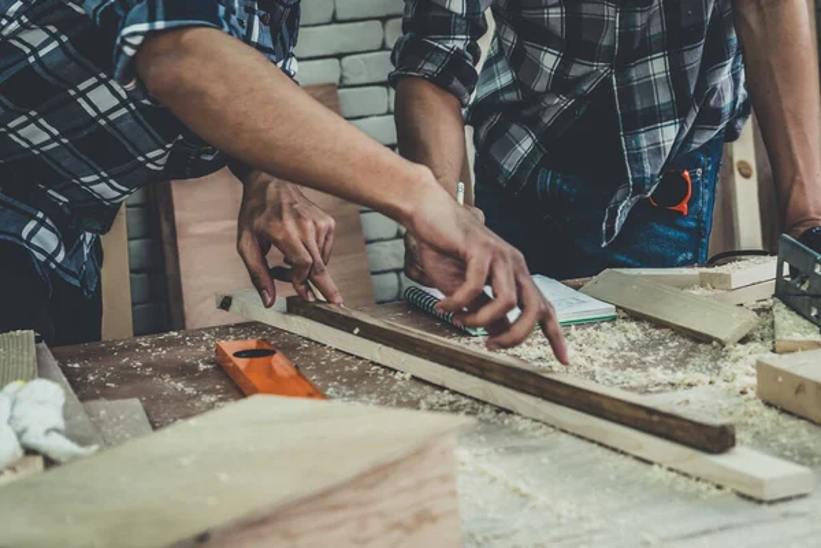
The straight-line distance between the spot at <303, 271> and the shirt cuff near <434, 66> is 0.36 meters.
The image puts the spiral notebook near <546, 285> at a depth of 1.77 meters.
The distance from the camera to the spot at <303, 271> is 1.69 meters.
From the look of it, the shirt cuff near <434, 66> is 1.86 meters from the camera.
